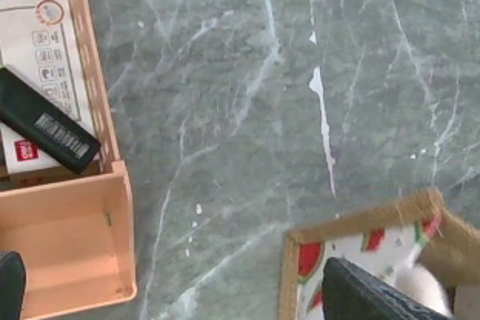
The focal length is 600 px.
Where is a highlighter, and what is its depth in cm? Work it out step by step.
Location: (2, 96)
Opposite edges: (10, 127), (34, 91)
Apparent span = √((34 - 10)² + (127 - 91)²) = 43 px
Real span ≈ 2.5 cm
Distance = focal length × real span / apparent span = 600 × 2.5 / 43 = 34.9 cm
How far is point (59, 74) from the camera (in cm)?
36.7
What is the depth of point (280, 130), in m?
0.436
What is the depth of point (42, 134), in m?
0.345
